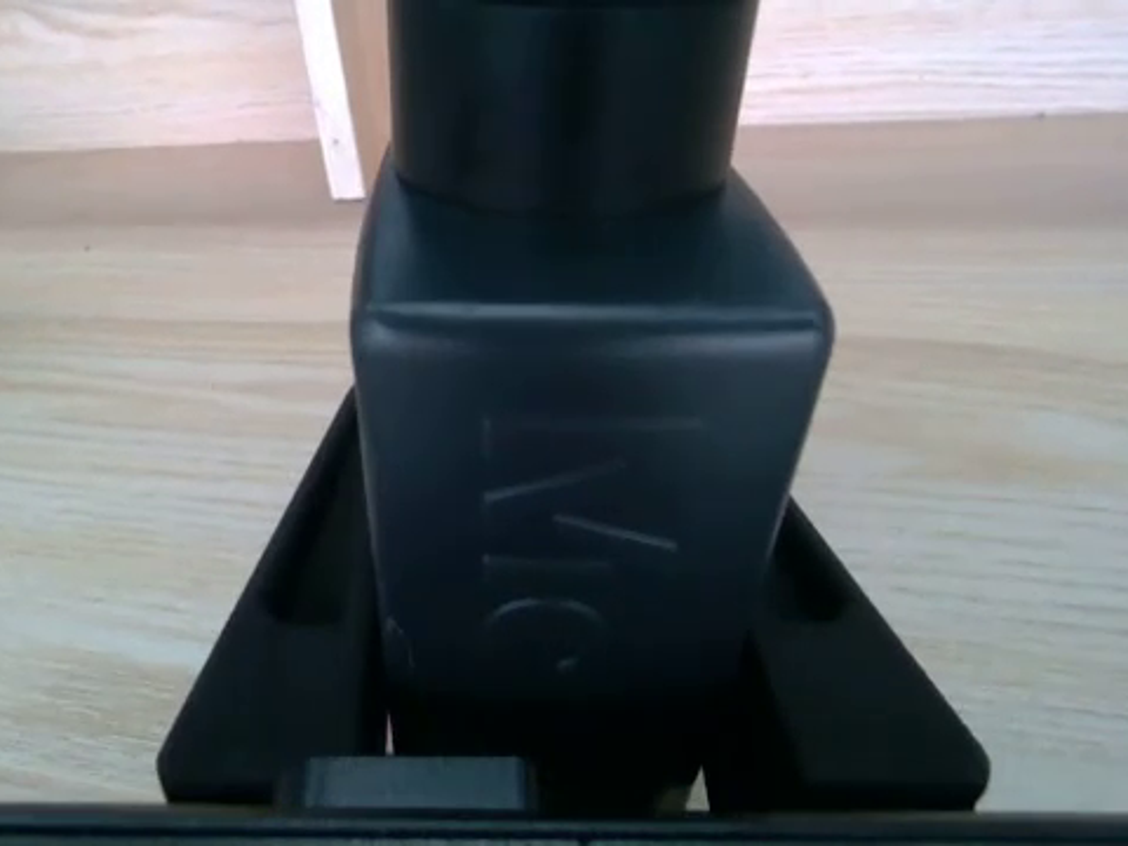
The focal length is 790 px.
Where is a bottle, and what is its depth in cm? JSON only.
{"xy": [593, 327], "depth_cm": 5.7}
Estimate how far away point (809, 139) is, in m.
0.349
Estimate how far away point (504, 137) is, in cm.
6.4
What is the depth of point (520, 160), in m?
0.065
